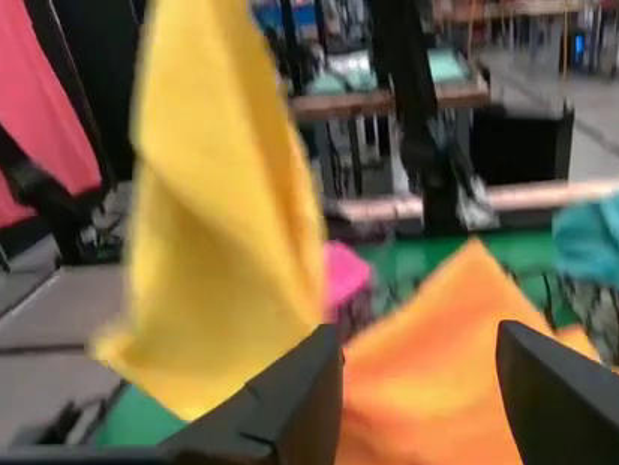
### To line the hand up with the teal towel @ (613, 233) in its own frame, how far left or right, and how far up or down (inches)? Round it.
right by 9, down by 3

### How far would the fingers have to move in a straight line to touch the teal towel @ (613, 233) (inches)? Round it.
17

